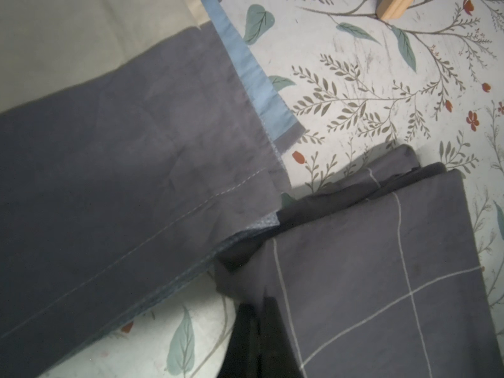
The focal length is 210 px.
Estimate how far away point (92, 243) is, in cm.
8.9
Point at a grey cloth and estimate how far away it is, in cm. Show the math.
Position in the image: (107, 180)
Endpoints: (43, 98), (136, 312)
Span in the image = sqrt((136 - 43)**2 + (312 - 98)**2) = 233 px
Physical span ~ 9.4 cm
Distance = focal length * physical span / span in the image = 210 * 9.4 / 233 = 8.5 cm
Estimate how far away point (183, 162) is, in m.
0.101
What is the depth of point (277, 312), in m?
0.082
